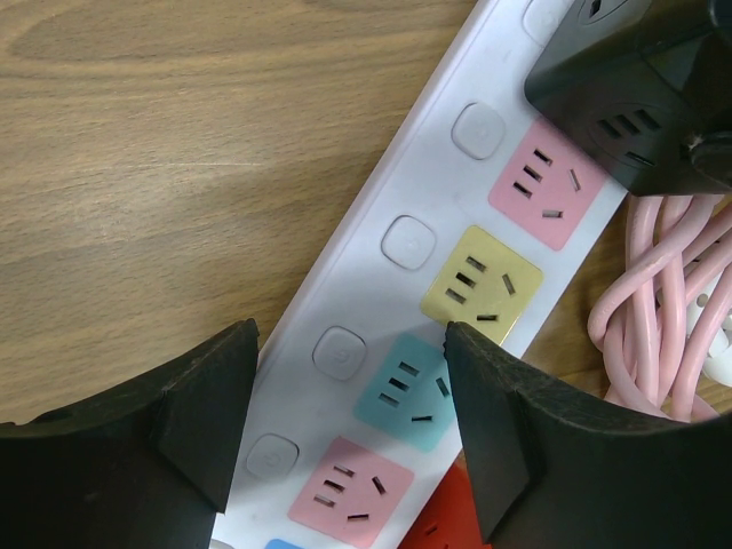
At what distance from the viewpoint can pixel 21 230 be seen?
14.8 centimetres

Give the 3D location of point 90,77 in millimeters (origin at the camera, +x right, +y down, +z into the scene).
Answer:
(-91, -67, 145)

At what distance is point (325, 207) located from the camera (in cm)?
16.5

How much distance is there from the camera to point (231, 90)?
15.3 centimetres

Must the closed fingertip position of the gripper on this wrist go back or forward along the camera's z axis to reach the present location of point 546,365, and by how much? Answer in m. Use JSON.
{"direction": "forward", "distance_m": 0.044}

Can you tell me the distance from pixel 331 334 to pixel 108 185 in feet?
0.300

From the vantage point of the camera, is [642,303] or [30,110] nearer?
[30,110]

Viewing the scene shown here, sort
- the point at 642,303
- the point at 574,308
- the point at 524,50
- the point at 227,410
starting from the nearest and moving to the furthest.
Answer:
the point at 227,410, the point at 524,50, the point at 642,303, the point at 574,308

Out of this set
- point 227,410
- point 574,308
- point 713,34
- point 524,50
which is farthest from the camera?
point 574,308

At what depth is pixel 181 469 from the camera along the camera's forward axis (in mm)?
89

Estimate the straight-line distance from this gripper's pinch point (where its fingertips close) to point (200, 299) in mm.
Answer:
58

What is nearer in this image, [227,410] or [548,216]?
[227,410]

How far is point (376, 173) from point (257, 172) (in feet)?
0.148

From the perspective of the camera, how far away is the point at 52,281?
0.152 meters

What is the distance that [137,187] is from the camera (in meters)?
0.153

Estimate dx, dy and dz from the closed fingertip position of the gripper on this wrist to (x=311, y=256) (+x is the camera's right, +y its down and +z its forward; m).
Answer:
(-0.016, -0.025, 0.018)

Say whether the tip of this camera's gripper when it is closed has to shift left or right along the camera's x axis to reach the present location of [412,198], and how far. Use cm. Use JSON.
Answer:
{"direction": "right", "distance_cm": 1.9}

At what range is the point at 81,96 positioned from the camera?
0.476 feet

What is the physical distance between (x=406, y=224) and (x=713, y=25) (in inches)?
3.30

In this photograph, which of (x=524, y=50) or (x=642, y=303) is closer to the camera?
(x=524, y=50)

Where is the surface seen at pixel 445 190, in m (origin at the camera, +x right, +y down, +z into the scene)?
(0.024, -0.029, 0.142)

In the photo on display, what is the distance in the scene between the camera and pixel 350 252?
140 millimetres

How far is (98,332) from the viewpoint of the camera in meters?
0.158

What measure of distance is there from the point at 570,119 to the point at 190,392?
127 mm

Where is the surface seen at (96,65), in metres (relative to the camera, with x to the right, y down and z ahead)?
(-0.089, -0.070, 0.145)

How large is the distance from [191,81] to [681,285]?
18.9cm

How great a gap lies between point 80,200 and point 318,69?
9.3 cm
